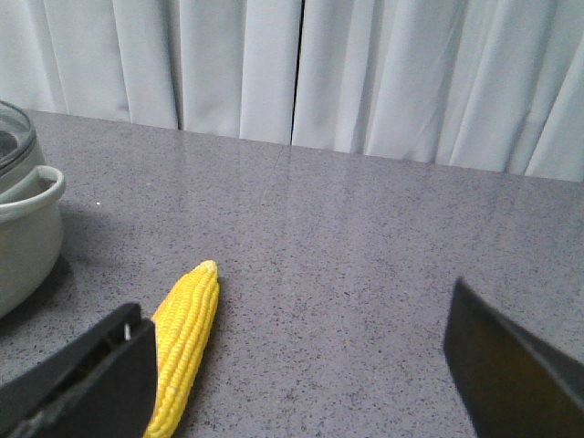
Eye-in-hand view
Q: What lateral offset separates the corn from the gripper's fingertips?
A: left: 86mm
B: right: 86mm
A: A
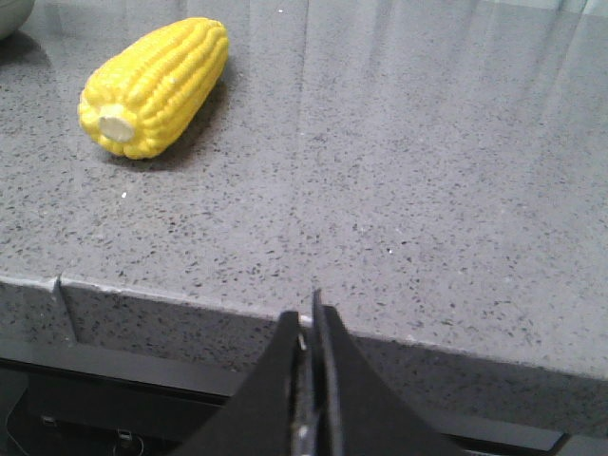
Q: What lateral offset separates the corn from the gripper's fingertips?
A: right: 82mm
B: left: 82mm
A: B
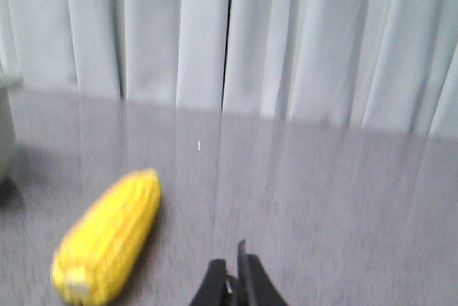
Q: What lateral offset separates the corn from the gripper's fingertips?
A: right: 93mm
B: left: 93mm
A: B
